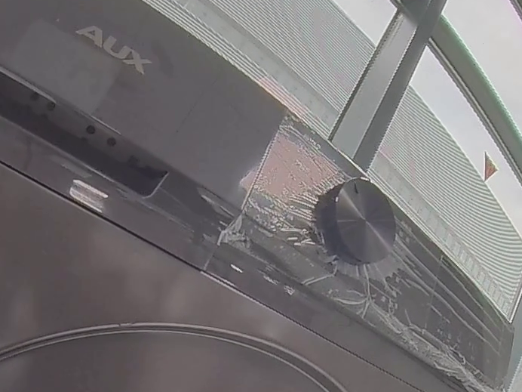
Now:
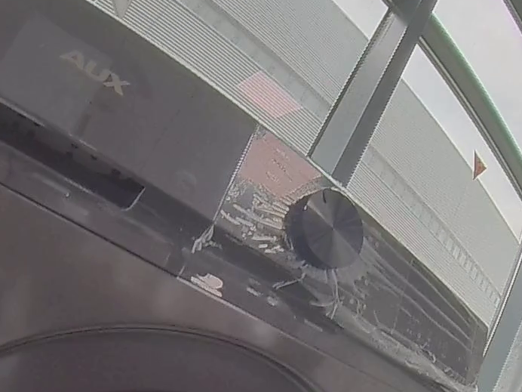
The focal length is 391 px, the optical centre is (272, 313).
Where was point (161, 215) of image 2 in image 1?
[185, 203]
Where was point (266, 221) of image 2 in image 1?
[296, 212]
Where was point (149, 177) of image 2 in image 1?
[173, 162]
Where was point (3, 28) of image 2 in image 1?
[15, 2]
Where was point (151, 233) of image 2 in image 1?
[175, 222]
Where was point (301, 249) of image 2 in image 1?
[332, 243]
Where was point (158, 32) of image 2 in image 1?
hidden
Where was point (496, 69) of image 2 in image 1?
[505, 71]
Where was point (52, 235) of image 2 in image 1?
[65, 224]
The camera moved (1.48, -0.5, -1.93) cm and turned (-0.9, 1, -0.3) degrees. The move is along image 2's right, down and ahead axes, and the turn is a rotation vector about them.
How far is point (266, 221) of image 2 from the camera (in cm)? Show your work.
In image 1: (296, 212)
Lens distortion: small
Without the rotation = (296, 212) rotated by (0.9, -1, 0.3) degrees = (290, 206)
Disparity in x = 290 - 266 = 24 px
Pixels from centre = 290 - 272 = 18 px
Depth = (focal length * move right - pixels from centre * move ahead) / disparity = (391 * 1.48 - 18 * (-1.93)) / 24 = (578.68 - (-34.74)) / 24 = 613.42 / 24 = 25.6 cm
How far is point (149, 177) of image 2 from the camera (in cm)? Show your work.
In image 1: (173, 162)
Lens distortion: too large to triangulate
Depth: about 21.1 cm
